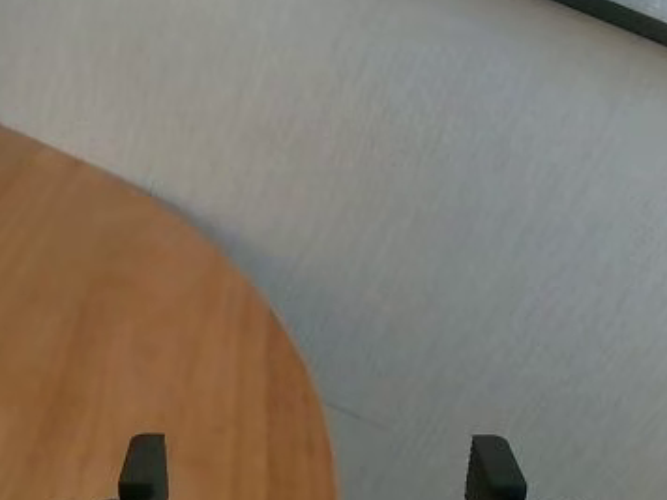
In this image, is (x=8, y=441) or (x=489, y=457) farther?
(x=8, y=441)

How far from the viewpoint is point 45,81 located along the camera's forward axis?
561 mm

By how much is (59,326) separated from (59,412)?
6.8cm

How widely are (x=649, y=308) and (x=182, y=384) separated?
1.126ft

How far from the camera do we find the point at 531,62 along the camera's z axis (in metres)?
0.49

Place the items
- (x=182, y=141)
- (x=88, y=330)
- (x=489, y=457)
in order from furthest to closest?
1. (x=182, y=141)
2. (x=88, y=330)
3. (x=489, y=457)

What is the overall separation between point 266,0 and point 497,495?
427 mm

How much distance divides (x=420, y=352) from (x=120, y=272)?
0.822 ft

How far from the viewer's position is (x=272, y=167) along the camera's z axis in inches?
21.85

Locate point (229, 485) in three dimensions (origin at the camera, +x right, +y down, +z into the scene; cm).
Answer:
(-4.9, 11.1, 34.1)

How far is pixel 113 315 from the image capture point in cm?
42.0

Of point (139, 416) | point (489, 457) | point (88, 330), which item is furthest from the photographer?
point (88, 330)

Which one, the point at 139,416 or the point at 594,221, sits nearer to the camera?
the point at 139,416

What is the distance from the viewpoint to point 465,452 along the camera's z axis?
61.9 centimetres

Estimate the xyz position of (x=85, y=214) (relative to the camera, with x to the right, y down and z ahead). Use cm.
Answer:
(-17.5, -2.5, 50.8)

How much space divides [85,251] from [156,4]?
0.19 m

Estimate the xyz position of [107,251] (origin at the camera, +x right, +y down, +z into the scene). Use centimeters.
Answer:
(-15.0, 0.1, 47.9)

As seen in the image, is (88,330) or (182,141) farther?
(182,141)

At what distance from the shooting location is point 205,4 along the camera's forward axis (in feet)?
1.70

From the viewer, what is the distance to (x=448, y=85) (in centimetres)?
51.0

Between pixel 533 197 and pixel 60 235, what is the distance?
0.32m

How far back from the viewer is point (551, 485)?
2.024 feet

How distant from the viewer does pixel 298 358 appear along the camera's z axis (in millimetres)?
454
